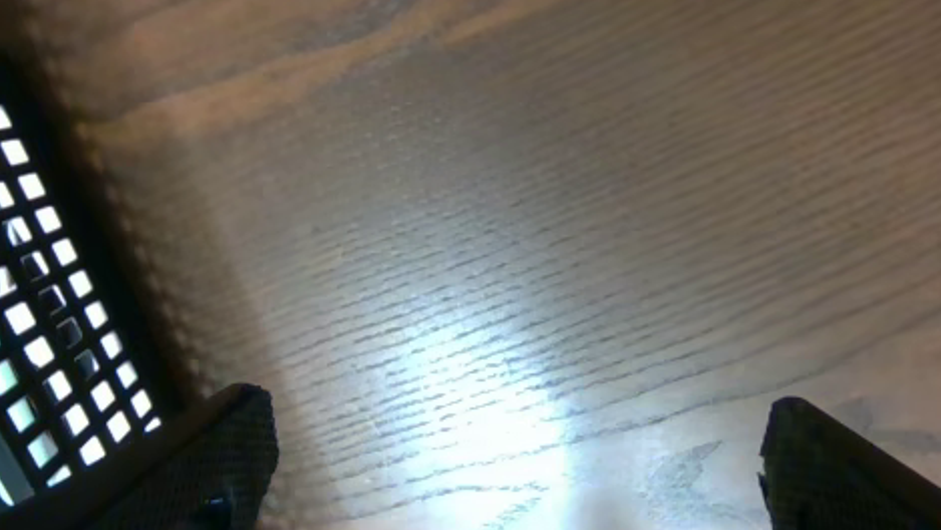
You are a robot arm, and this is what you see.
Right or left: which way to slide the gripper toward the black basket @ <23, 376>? left
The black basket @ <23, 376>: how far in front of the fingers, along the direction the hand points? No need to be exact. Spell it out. three inches
